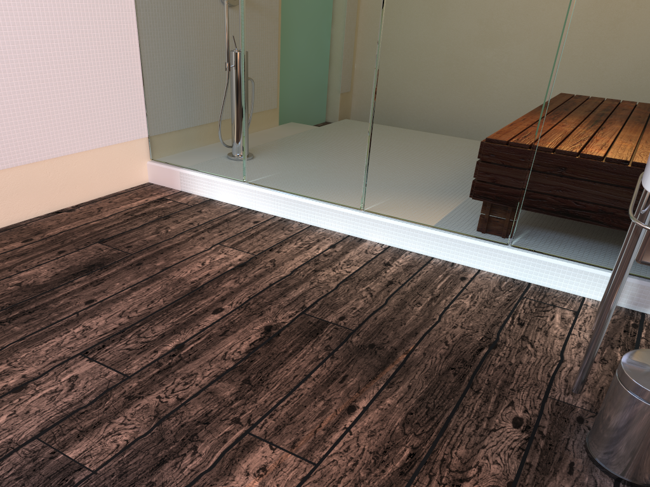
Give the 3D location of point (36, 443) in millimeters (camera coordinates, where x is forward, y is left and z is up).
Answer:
(1400, 718, -442)

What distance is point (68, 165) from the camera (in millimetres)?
2763

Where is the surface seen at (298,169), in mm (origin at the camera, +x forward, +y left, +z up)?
(2721, 131, 467)

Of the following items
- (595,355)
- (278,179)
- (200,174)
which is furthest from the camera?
(200,174)

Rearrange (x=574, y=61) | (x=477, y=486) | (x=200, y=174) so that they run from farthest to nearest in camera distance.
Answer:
1. (x=200, y=174)
2. (x=574, y=61)
3. (x=477, y=486)

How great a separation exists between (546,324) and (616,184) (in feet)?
1.85

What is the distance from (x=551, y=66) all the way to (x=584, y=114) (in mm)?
206

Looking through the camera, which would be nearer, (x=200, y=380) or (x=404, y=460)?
(x=404, y=460)

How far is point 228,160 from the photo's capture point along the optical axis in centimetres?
292

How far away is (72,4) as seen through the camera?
255 centimetres

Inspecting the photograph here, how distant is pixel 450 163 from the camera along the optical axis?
7.62 ft

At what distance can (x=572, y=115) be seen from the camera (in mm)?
2020

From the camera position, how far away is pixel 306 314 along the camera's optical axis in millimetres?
2013

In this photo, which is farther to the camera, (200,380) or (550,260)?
(550,260)

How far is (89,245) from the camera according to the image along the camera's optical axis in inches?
96.0

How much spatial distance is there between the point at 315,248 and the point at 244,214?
541mm

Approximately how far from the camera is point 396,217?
8.37ft

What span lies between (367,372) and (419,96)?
1183 millimetres

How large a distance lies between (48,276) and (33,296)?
6.3 inches

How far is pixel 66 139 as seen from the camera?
2.70 meters

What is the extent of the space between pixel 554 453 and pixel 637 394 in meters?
0.29

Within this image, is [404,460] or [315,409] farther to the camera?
[315,409]

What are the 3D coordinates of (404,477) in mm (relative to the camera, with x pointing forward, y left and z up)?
(1372, -194, -516)
